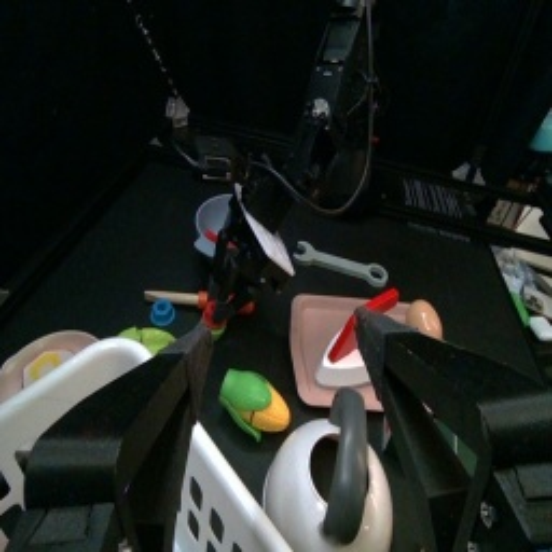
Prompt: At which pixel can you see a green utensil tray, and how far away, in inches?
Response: I don't see the green utensil tray anywhere in the frame.

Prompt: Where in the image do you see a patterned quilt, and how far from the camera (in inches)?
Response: I don't see a patterned quilt.

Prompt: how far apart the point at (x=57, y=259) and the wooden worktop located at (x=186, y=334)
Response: The camera can't see the wooden worktop from here.

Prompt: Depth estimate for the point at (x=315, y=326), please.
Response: 21 in

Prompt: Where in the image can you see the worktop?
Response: (x=130, y=238)

